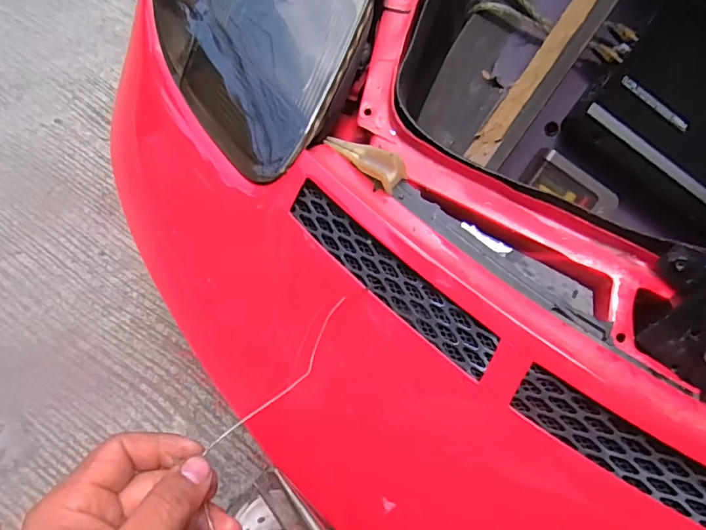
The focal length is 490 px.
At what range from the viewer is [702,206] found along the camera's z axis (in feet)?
2.071

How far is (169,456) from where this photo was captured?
0.921 feet

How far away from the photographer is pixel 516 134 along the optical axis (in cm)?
51.3

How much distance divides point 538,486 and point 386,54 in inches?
47.74

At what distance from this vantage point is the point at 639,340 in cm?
40.0

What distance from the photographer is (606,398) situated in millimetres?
358

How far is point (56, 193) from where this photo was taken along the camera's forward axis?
1.078 meters

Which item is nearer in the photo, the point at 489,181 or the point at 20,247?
the point at 489,181

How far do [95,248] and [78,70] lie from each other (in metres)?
0.577

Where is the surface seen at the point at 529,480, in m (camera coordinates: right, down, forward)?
(0.472, 0.576, 1.306)

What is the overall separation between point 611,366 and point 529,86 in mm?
303

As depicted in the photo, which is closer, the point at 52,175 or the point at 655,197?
the point at 655,197

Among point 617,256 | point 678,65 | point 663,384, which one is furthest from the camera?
point 678,65

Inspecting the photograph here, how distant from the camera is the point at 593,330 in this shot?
39.9cm

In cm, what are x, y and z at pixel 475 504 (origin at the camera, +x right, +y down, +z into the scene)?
(34.9, 68.5, 139.6)

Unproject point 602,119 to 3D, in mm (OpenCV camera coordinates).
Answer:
(296, -173, 580)

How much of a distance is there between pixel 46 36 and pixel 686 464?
5.406 ft

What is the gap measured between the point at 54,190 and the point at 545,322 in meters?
1.084

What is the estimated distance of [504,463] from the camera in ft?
4.458

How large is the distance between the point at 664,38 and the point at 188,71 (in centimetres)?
54.0

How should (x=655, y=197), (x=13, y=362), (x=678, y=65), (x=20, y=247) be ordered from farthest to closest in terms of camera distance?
(x=20, y=247) → (x=13, y=362) → (x=655, y=197) → (x=678, y=65)

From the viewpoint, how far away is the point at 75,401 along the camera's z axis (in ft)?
2.788

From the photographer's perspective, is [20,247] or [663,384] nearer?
[663,384]
